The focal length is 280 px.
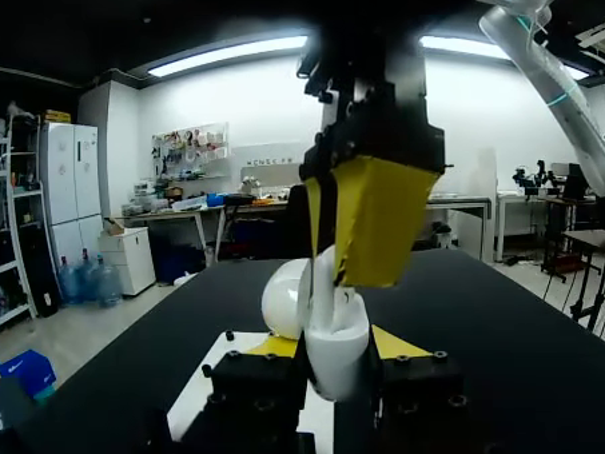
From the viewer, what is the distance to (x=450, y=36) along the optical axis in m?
2.211

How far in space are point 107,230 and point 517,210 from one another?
15.082 feet

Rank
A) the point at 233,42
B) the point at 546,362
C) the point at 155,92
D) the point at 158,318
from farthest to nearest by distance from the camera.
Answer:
1. the point at 155,92
2. the point at 233,42
3. the point at 158,318
4. the point at 546,362

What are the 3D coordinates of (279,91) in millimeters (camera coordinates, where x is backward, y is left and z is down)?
(-3052, 306, -1587)

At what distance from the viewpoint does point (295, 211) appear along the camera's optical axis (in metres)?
2.150

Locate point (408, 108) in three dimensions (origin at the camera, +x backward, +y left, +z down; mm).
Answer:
(-66, -27, -31)

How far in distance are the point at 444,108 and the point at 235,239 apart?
277.0 centimetres

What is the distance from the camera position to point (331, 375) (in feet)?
0.327

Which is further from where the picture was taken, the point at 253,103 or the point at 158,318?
the point at 253,103

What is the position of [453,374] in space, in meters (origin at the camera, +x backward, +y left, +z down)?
(-0.069, -0.045, 0.046)

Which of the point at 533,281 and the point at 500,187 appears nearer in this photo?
the point at 533,281

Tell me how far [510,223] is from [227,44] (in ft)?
13.042

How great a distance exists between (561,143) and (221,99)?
462.0 cm

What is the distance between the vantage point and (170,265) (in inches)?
107.00

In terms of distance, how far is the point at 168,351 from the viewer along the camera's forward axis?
1.089 ft

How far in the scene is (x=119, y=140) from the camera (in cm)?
303.0

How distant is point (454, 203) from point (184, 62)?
320.4 cm

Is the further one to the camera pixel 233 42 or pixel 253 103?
pixel 253 103

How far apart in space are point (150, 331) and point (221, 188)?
9.947ft

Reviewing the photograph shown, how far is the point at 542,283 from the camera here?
1.791m

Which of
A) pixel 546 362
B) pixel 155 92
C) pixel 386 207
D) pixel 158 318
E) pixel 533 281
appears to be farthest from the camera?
pixel 155 92

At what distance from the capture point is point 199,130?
3.199 metres

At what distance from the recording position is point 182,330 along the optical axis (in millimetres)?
393
